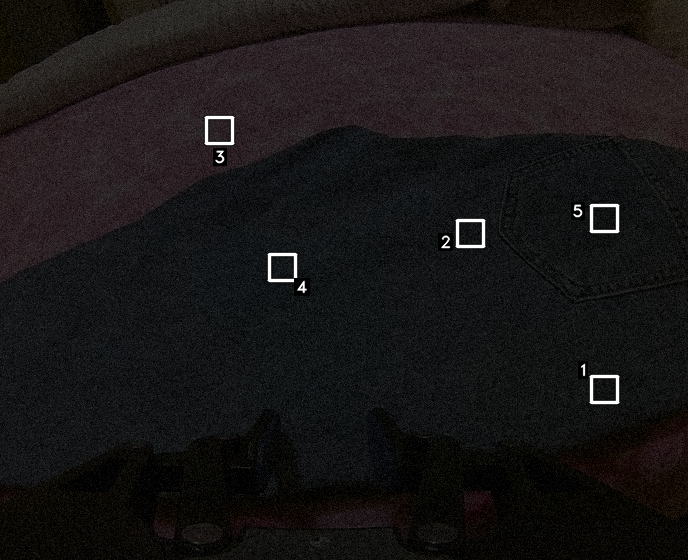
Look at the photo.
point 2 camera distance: 23.2 cm
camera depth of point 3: 44.1 cm
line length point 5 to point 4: 20.3 cm
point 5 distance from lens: 21.4 cm
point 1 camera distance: 15.9 cm
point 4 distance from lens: 23.2 cm
